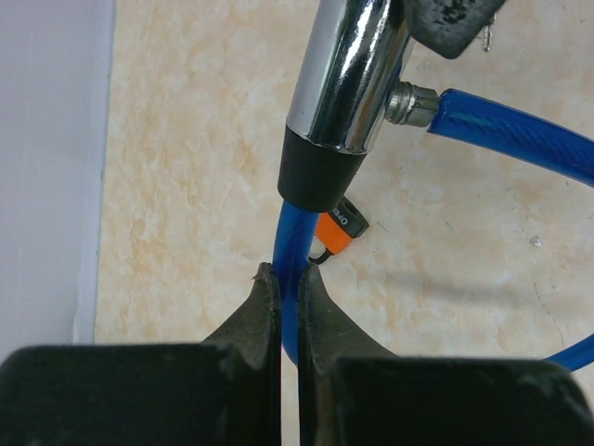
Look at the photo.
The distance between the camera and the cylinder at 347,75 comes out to 9.0 centimeters.
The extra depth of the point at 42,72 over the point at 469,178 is 17.8 centimeters.
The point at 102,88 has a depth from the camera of 56.9 centimeters.
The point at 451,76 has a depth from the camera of 33.7 centimeters.
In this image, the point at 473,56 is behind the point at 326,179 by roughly 22.1 centimeters.
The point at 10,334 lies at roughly 52.4 centimeters from the camera.
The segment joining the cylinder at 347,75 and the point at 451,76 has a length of 28.8 centimeters.
